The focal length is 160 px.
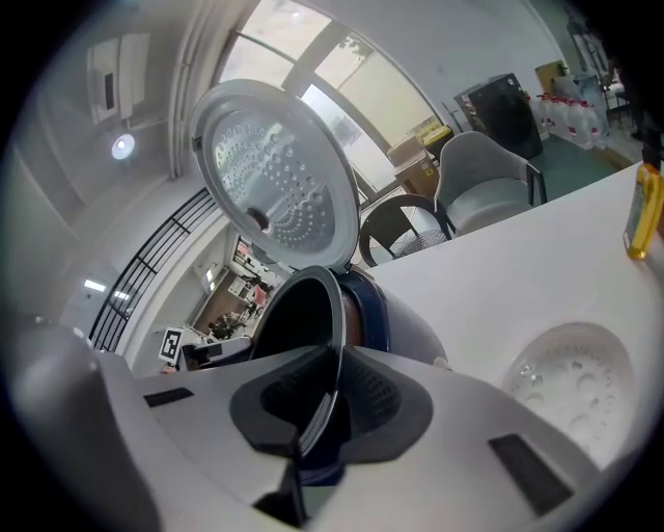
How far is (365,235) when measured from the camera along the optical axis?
1.109 m

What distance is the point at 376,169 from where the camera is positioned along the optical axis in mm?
2999

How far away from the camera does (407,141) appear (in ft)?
6.283

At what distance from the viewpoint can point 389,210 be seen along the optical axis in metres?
1.059

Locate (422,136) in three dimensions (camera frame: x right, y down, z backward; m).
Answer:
(1.508, -2.259, -1.997)

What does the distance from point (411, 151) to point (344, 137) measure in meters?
1.429

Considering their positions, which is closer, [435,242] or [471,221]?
[471,221]

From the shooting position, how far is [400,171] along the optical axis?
200.5 centimetres

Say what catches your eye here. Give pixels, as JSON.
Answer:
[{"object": "translucent steamer tray", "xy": [569, 379]}]

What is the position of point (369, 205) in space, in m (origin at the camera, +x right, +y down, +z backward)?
(0.903, -1.619, -3.752)

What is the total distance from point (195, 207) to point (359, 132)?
16.314ft

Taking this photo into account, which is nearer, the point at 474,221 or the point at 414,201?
the point at 474,221

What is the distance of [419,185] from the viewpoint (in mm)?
2035

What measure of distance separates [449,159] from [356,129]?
2767mm

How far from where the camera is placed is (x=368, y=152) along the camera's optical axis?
2.740 meters

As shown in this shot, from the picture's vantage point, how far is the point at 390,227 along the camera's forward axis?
1105 mm

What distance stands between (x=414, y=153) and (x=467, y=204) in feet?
6.404

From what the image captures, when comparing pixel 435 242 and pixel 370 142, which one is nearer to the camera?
pixel 435 242
